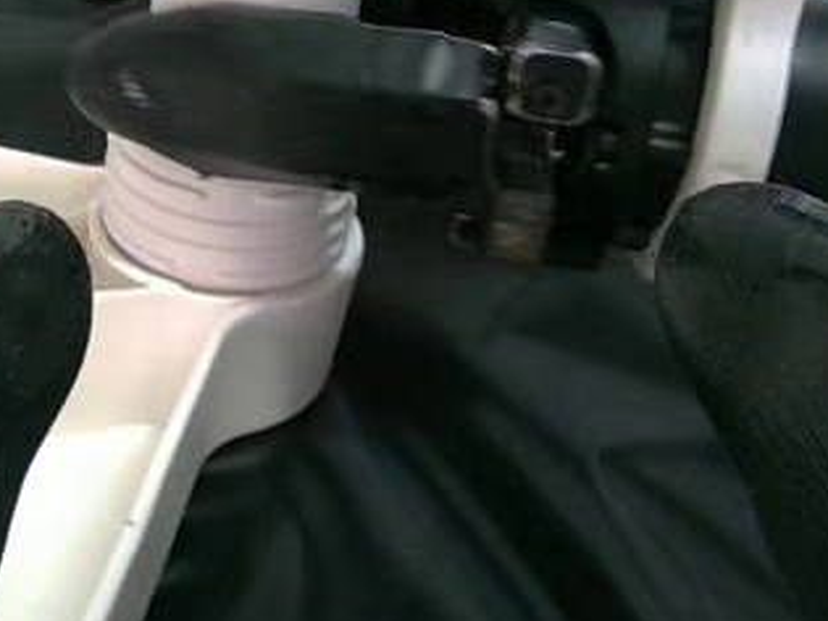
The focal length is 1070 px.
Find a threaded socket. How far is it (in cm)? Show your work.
Location: (224, 243)
Endpoints: (97, 199), (332, 257)
Size in pixels = √((332 − 97)² + (257 − 199)²) = 242 px
Real size ≈ 4.7 cm
Depth = focal length × real size ÷ size in pixels = 1070 × 4.7 ÷ 242 = 20.8 cm
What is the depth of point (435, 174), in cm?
17.3
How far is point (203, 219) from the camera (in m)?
0.195
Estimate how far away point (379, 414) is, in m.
0.211
